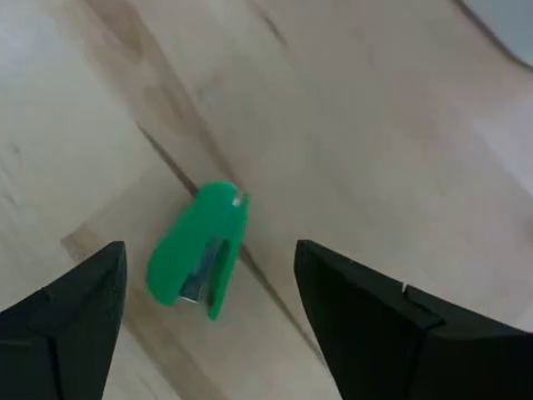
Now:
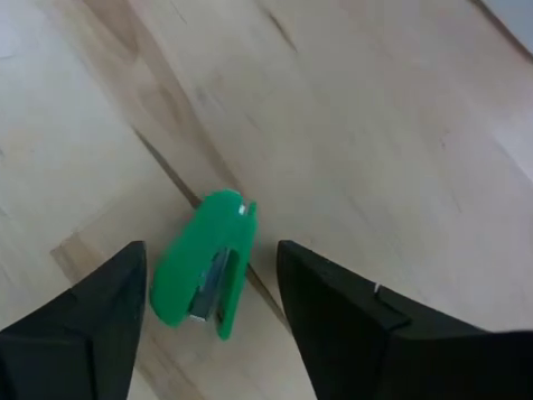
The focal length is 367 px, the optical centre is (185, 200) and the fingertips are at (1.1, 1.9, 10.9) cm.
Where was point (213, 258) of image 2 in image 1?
[206, 246]
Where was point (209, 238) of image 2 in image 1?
[204, 227]
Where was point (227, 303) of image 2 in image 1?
[217, 288]
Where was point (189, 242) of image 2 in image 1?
[187, 227]
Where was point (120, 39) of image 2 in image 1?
[125, 42]
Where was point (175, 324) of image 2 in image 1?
[169, 304]
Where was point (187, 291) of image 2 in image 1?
[180, 276]
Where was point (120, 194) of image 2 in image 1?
[124, 185]
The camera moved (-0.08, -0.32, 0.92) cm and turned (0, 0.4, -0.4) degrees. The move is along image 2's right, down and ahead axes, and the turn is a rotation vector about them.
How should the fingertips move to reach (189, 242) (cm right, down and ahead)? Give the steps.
Match in image 1: (187, 227)
Lens distortion: small
Without the rotation = (187, 227) rotated by (0, -0.4, 0.4) degrees = (184, 227)
Parallax in y = 227 - 242 = -15 px
Pixels from centre = 227 - 200 = 27 px
Depth = (focal length · move down - pixels from centre · move ahead) / parallax = (367 · (-0.32) - 27 · 0.92) / (-15) = (-117.44 - 24.84) / (-15) = -142.28 / (-15) = 9.5 cm
Right of the camera = (x - centre x) · depth / focal length = (189 - 185) · 9.5 / 367 = 0.1 cm
Down from the camera = (y - centre y) · depth / focal length = (242 - 200) · 9.5 / 367 = 1.1 cm
Offset = (right, down, depth) - fingertips = (0.1, 1.1, 9.5) - (1.1, 1.9, 10.9) = (-1.0, -0.8, -1.4) cm
If I closed now, would that point be between the fingertips? maybe
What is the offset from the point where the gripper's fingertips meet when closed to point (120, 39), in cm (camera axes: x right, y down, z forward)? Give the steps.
Match in image 1: (125, 42)
Lens distortion: small
Without the rotation = (125, 42) rotated by (0, -0.4, 0.4) degrees = (123, 41)
Parallax in x = 123 - 120 = 3 px, too small to triangulate
Depth ≈ 11.3 cm
Right of the camera = (x - centre x) · depth / focal length = (120 - 185) · 11.3 / 367 = -2.0 cm
Down from the camera = (y - centre y) · depth / focal length = (39 - 200) · 11.3 / 367 = -5.0 cm
Offset = (right, down, depth) - fingertips = (-2.0, -5.0, 11.3) - (1.1, 1.9, 10.9) = (-3.1, -6.9, 0.4) cm
If I closed now, would that point be between the fingertips? no
